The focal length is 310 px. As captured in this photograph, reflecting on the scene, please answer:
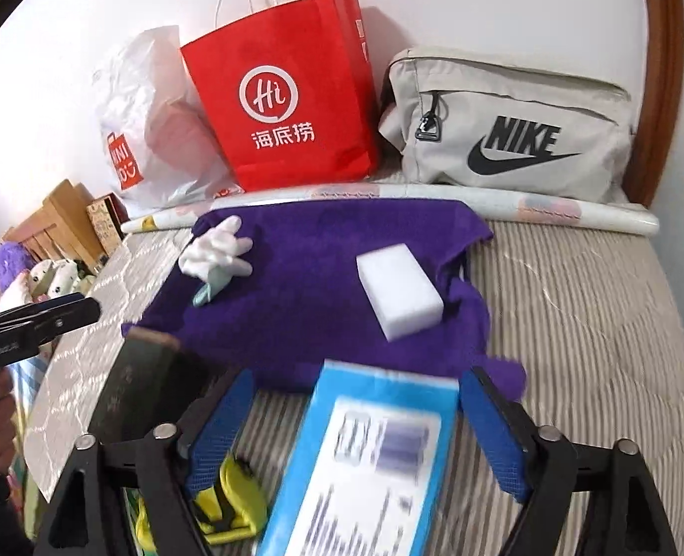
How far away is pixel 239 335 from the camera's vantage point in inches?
11.37

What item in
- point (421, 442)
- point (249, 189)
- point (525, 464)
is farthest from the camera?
point (249, 189)

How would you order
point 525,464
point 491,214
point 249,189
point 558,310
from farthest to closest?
1. point 249,189
2. point 491,214
3. point 558,310
4. point 525,464

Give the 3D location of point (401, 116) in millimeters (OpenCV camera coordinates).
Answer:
(73, -208, 348)

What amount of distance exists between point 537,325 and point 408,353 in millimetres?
125

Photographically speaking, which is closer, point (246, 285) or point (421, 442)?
point (421, 442)

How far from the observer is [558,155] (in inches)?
10.56

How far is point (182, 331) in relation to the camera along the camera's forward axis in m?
0.307

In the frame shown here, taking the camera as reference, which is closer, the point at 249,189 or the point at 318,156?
the point at 318,156

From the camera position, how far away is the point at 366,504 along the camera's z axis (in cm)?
13.0

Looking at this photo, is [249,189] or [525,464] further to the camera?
[249,189]

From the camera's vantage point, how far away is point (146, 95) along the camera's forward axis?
32.4 centimetres

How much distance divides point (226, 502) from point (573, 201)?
0.453 meters

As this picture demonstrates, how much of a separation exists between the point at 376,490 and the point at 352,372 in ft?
0.248

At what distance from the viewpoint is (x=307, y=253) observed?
34.8 centimetres

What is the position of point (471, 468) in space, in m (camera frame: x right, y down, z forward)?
(0.092, 0.136, 0.174)

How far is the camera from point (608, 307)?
22.3 cm

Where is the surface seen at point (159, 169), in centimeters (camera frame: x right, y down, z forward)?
(-28.8, -17.1, 39.7)

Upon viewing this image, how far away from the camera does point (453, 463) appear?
0.181 meters

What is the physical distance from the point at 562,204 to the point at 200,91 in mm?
500

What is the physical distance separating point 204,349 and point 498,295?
0.911 feet

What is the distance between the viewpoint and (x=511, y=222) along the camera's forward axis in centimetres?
32.3

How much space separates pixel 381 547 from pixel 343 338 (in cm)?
17.6
